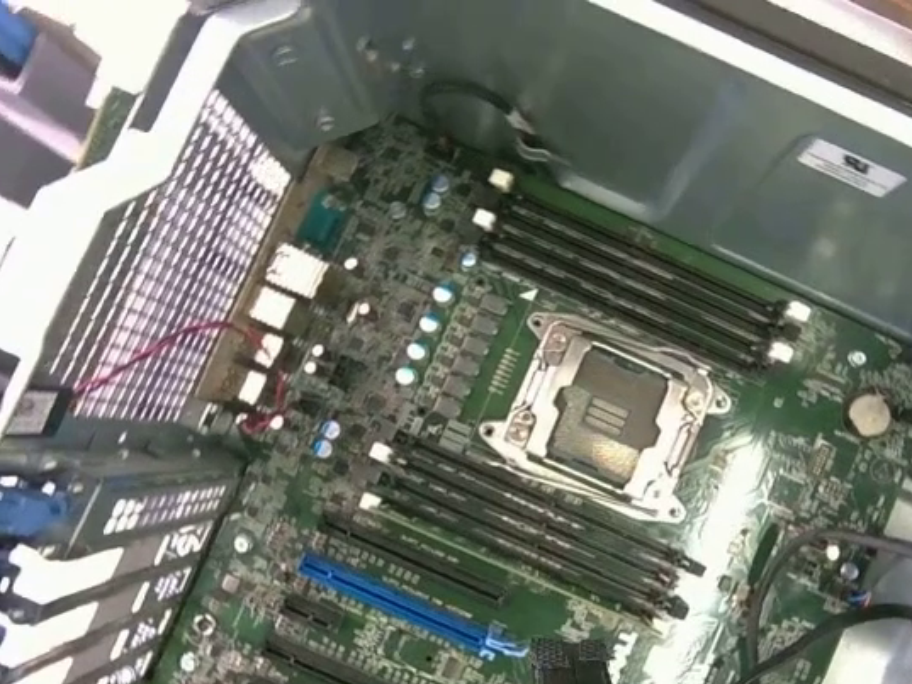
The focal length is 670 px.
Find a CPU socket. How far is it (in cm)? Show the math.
Location: (608, 414)
Endpoints: (523, 384), (691, 448)
Size in the image = sqrt((691 - 523)**2 + (448 - 384)**2) = 180 px
Real size ~ 8.4 cm
Distance from the camera = focal length * real size / size in the image = 670 * 8.4 / 180 = 31.3 cm
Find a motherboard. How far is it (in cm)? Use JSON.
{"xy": [559, 423], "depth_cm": 31.3}
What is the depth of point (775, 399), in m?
0.319
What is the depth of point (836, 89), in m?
0.171
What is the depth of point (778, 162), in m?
0.225
